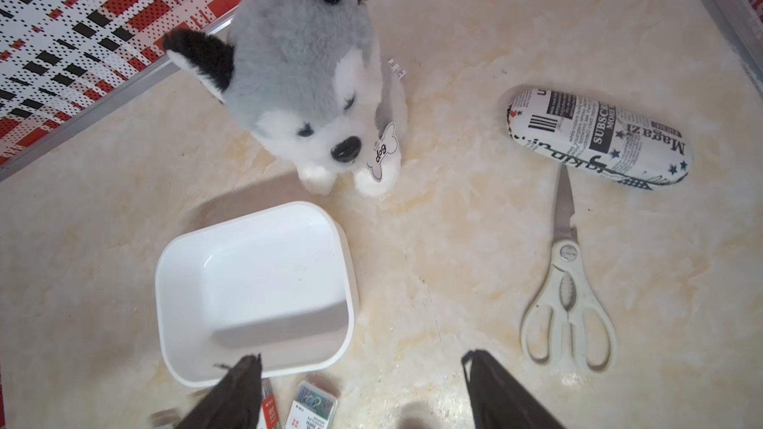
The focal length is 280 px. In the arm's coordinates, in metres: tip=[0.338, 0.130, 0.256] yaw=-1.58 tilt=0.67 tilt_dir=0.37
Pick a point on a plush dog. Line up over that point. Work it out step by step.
Plush dog: at (296, 71)
Going straight down, the gripper lands at: (422, 294)
Gap right in the image: about -0.050 m
Gap up in the image: about 0.134 m
Image right, in the arm's axes = (cos(yaw), sin(yaw)) = (cos(-1.58), sin(-1.58)) = (-0.009, -1.000)
Image up, in the arm's axes = (-sin(yaw), cos(yaw)) = (1.000, -0.009)
Move = gap right * image right + gap up * image up = -0.050 * (-0.009, -1.000) + 0.134 * (1.000, -0.009) = (0.134, 0.049) m
Goal = tip + move = (0.338, 0.130) + (0.134, 0.049) = (0.472, 0.179) m
Length of the move = sqrt(0.134^2 + 0.049^2) = 0.143 m
Already lined up (within 0.02 m)? 0.143 >= 0.02, so no
